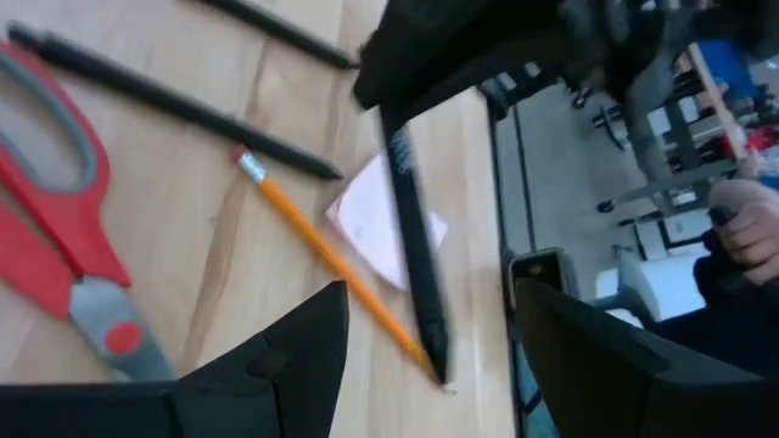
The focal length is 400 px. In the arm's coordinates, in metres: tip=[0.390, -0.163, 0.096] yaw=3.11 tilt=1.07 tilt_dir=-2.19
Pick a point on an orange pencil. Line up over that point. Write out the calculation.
Orange pencil: at (269, 187)
Spot straight below the gripper: (259, 338)
Gap right in the picture ~ -0.010 m (measured parallel to the ground, though from here the point appears right of the landing spot)
Gap up in the picture ~ 0.069 m
Picture right, in the arm's axes = (cos(yaw), sin(yaw)) = (cos(3.11), sin(3.11)) = (-1.000, 0.032)
Picture up, in the arm's axes = (-sin(yaw), cos(yaw)) = (-0.032, -1.000)
Move = gap right * picture right + gap up * picture up = -0.010 * (-1.000, 0.032) + 0.069 * (-0.032, -1.000) = (0.008, -0.069) m
New position = tip + move = (0.390, -0.163) + (0.008, -0.069) = (0.398, -0.232) m
Length of the move = sqrt(0.008**2 + (-0.069)**2) = 0.069 m
Already lined up (within 0.02 m)? 0.069 >= 0.02, so no
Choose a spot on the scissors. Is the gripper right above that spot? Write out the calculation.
Scissors: at (74, 284)
Spot straight below the gripper: (259, 338)
Gap right in the picture ~ -0.069 m
Gap up in the picture ~ 0.008 m
Picture right, in the arm's axes = (cos(yaw), sin(yaw)) = (cos(3.11), sin(3.11)) = (-1.000, 0.032)
Picture up, in the arm's axes = (-sin(yaw), cos(yaw)) = (-0.032, -1.000)
Move = gap right * picture right + gap up * picture up = -0.069 * (-1.000, 0.032) + 0.008 * (-0.032, -1.000) = (0.069, -0.010) m
New position = tip + move = (0.390, -0.163) + (0.069, -0.010) = (0.459, -0.173) m
Length of the move = sqrt(0.069**2 + (-0.010)**2) = 0.070 m
Lined up (within 0.02 m)? 0.070 >= 0.02, so no
